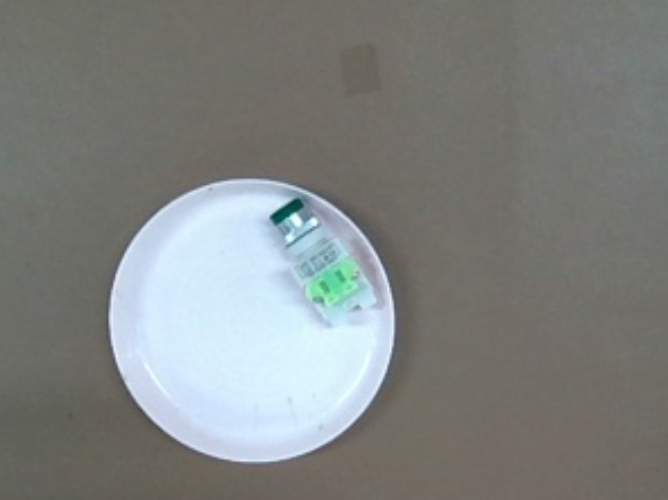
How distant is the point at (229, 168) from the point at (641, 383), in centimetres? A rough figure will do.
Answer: 31 cm.
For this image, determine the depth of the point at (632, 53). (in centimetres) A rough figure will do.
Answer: 57 cm.
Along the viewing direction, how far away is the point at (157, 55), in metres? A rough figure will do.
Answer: 0.58 m.
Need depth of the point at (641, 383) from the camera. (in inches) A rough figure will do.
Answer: 23 in.
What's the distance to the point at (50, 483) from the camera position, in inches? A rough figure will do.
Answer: 23 in.
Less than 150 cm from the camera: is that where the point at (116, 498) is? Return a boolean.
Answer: True
